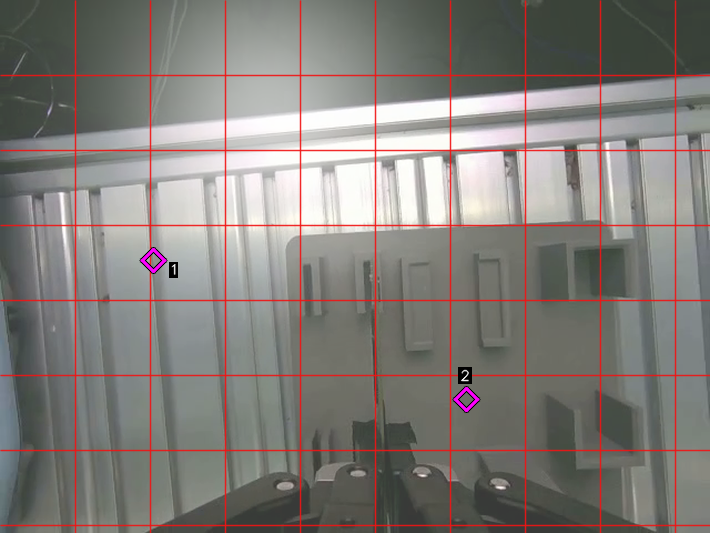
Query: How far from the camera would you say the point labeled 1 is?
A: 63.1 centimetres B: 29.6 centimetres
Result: B
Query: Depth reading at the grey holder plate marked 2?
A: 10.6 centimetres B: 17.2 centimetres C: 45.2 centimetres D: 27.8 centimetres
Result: D
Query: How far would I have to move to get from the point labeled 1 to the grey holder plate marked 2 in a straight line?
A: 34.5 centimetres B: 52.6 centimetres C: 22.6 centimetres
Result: C
